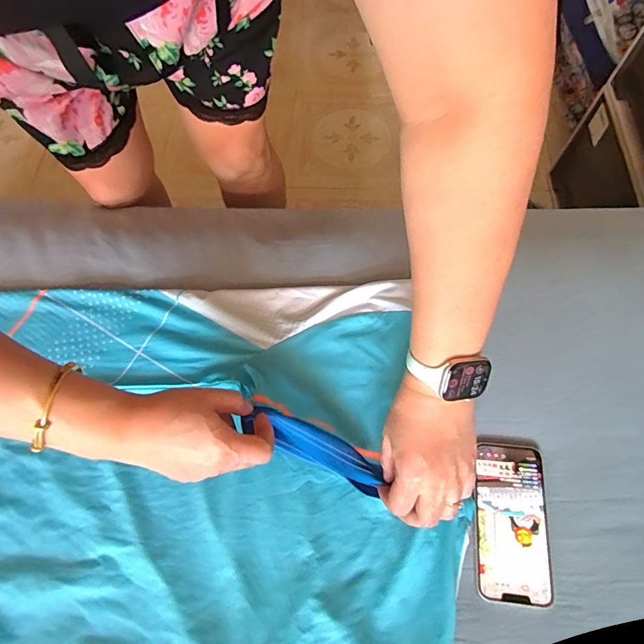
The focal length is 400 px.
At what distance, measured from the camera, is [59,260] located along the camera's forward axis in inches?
21.33

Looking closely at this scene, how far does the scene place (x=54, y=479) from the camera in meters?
0.43

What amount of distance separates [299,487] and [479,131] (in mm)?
370

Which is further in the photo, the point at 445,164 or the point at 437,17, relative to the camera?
the point at 445,164

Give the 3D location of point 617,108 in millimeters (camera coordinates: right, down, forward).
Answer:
(637, -461, 868)

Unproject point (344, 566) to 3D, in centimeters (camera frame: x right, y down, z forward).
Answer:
(2.2, 24.5, 40.3)

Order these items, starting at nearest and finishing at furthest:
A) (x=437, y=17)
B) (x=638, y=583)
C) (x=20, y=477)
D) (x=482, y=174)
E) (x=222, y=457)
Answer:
(x=437, y=17) → (x=482, y=174) → (x=222, y=457) → (x=638, y=583) → (x=20, y=477)

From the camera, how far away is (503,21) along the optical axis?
201 mm

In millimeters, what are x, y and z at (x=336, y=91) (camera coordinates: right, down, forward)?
(49, -768, 1343)

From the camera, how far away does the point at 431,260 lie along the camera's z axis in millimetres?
296

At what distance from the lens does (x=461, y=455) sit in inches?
13.92

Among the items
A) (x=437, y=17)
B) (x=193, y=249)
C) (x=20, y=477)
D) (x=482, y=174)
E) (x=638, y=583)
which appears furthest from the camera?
(x=193, y=249)

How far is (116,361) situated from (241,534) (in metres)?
0.25

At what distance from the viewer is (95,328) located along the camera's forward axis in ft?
1.64

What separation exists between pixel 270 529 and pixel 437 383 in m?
0.24

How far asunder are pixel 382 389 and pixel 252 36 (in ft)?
1.49

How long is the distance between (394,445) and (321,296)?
210mm

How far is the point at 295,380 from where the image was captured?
1.529 ft

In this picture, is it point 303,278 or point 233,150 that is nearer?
point 303,278

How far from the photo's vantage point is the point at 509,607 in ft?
1.26

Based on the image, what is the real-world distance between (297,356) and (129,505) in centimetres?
23.4

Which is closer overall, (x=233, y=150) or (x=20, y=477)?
(x=20, y=477)

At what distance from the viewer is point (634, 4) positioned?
88.5 cm
